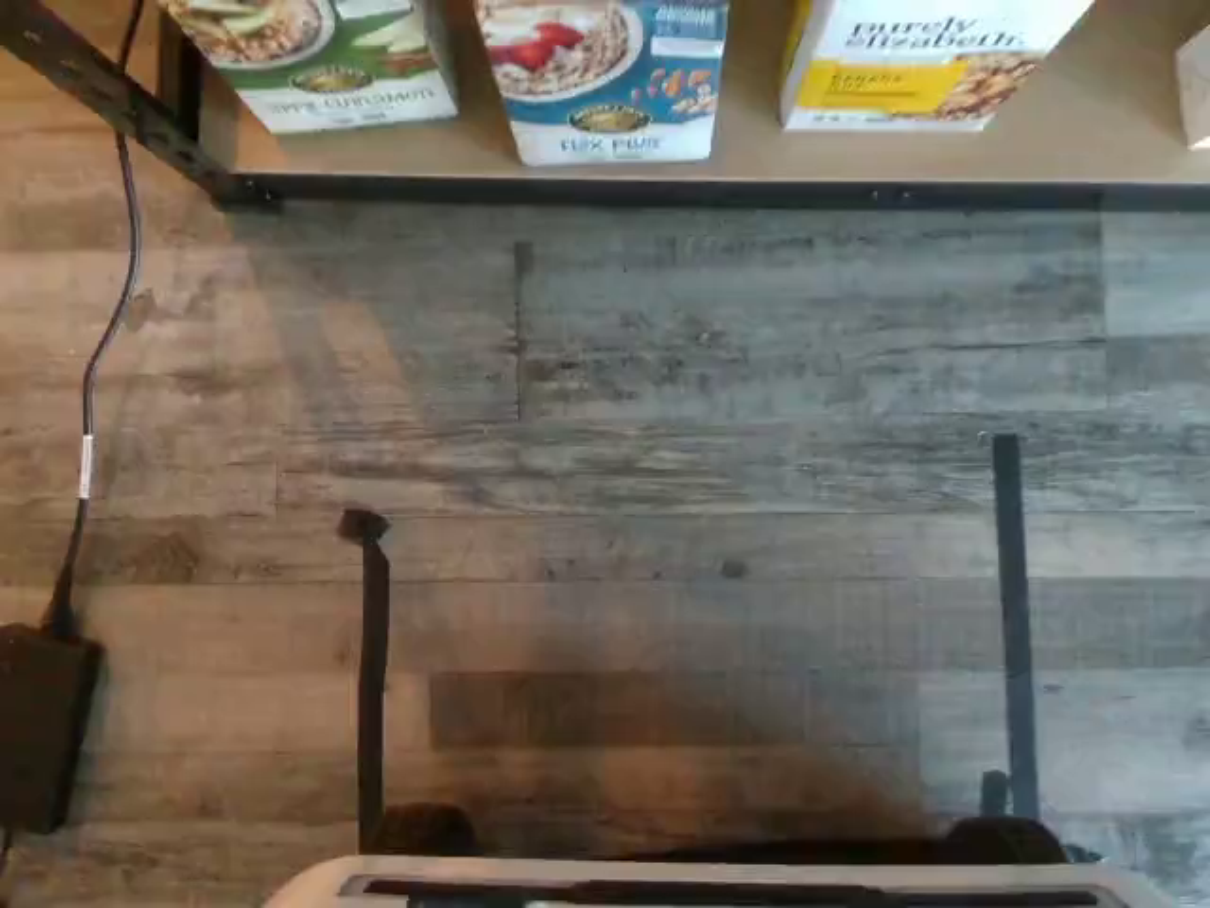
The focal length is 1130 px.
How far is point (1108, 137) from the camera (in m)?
0.758
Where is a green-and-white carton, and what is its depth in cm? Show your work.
Pixel: (312, 65)
Opposite edges: (216, 67), (450, 67)
Span in pixels = 450 − 216 = 234 px
Actual span ≈ 13.6 cm
Distance from the camera = focal length × actual span / span in pixels = 1130 × 13.6 / 234 = 65.7 cm
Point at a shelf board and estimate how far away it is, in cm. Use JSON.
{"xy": [1093, 122], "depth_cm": 75.8}
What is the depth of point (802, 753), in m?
0.815
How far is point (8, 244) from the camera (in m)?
0.854
